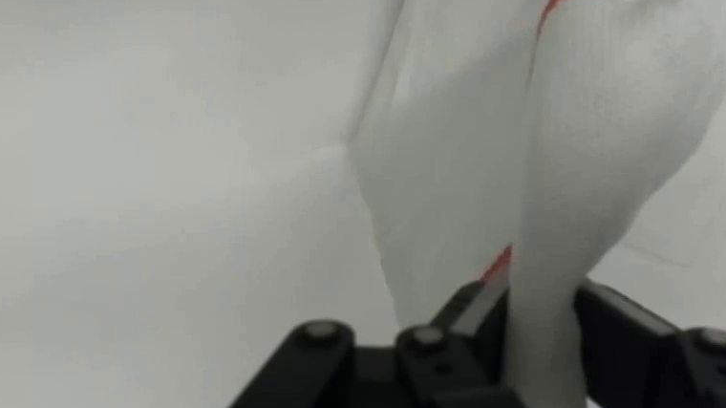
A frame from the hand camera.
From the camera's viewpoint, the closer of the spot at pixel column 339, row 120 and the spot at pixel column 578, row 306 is the spot at pixel column 578, row 306.
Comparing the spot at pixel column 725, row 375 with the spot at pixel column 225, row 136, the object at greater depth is the spot at pixel column 225, row 136.
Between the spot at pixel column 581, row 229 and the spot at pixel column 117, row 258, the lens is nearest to the spot at pixel column 581, row 229.
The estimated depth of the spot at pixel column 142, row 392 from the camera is 18.6 inches.
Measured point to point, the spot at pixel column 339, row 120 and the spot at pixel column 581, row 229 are 11.3 inches apart.
